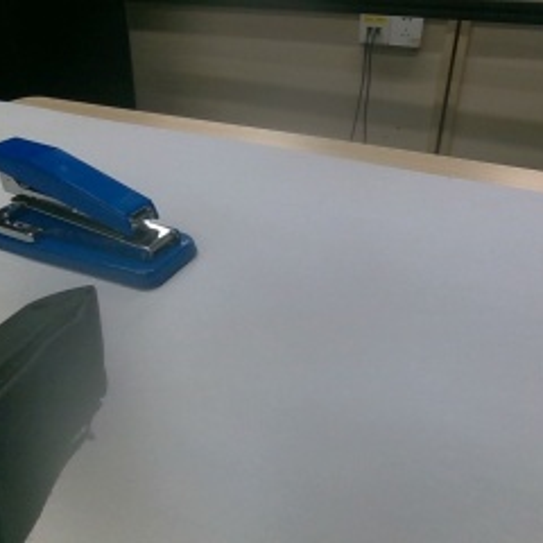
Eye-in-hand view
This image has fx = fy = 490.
(1) What's the blue stapler at <78, 222>'s width?
A: 56 mm B: 28 mm C: 7 mm D: 14 mm
Solution: A
(2) Looking at this photo, what's the depth of the blue stapler at <78, 222>?
A: 599 mm B: 136 mm C: 1259 mm D: 285 mm
Solution: D
